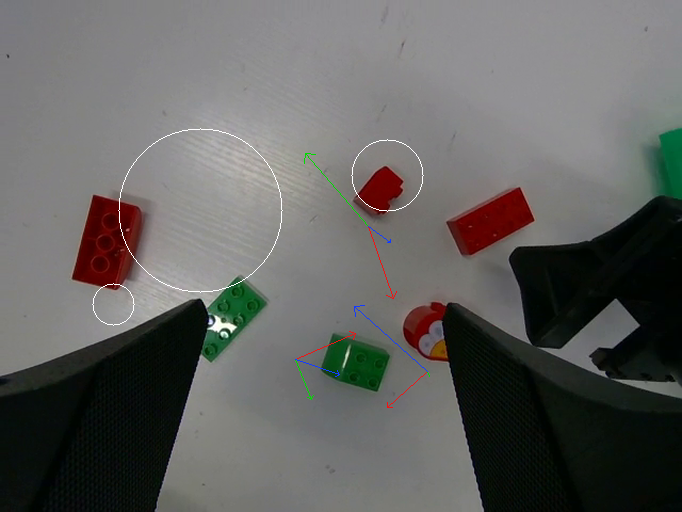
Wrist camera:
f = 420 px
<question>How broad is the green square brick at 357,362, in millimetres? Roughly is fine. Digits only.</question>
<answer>34</answer>
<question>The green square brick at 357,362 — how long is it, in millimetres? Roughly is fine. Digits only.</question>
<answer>50</answer>
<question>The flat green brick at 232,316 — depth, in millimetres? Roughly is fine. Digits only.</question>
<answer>332</answer>
